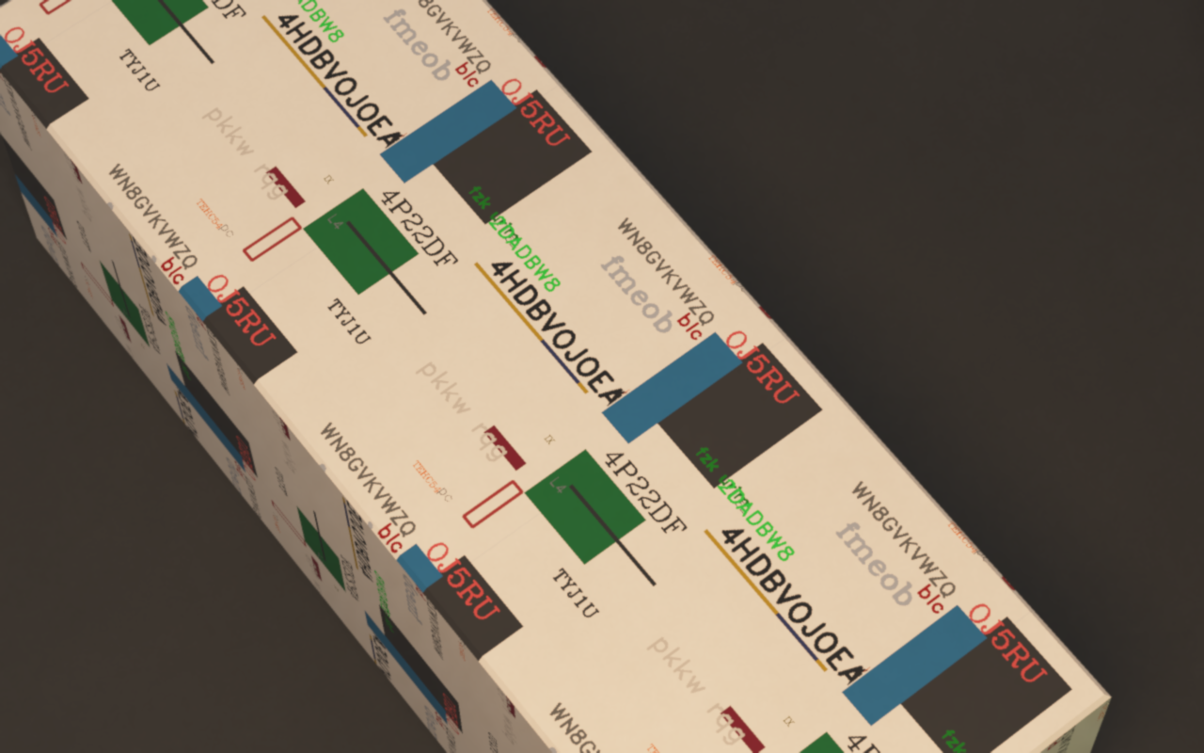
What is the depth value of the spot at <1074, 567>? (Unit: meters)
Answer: It's roughly 0.573m from the lens.
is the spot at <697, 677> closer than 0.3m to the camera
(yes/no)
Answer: no
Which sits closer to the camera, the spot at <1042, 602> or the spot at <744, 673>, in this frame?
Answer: The spot at <744, 673> is in front.
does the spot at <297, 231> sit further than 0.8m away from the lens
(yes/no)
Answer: no
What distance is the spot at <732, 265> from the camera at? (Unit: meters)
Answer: It's about 0.599m away.
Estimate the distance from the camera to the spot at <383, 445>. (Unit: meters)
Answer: 0.502m, roughly.
